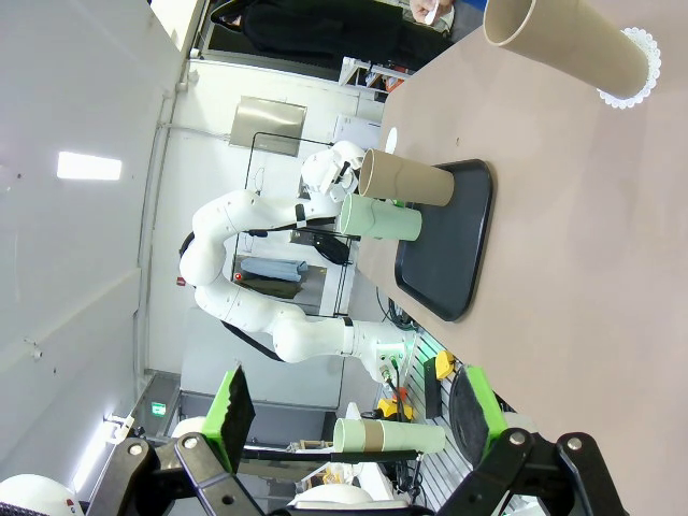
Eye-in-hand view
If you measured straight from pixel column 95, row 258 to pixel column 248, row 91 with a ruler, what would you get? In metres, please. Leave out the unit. 2.50
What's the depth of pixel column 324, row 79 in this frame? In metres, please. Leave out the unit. 4.20
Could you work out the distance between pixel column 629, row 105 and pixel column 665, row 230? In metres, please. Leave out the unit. 0.14
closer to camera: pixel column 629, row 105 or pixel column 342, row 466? pixel column 629, row 105
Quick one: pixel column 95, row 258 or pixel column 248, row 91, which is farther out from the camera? pixel column 248, row 91
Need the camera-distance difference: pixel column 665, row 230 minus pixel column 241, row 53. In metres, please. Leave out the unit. -3.79
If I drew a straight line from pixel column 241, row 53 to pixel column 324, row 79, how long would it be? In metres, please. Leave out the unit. 1.06
